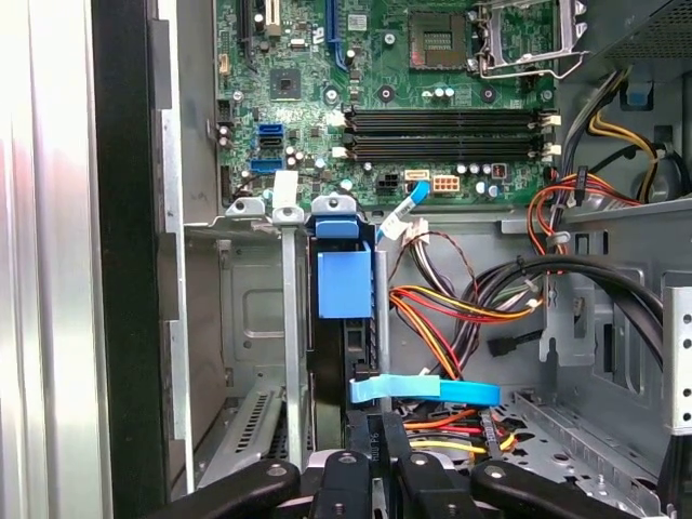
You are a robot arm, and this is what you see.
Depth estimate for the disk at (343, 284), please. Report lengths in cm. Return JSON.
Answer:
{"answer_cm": 17}
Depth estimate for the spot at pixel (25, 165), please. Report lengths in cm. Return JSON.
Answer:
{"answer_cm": 31}
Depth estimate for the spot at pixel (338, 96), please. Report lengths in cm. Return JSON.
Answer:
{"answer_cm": 30}
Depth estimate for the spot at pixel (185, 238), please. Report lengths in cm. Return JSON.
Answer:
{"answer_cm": 16}
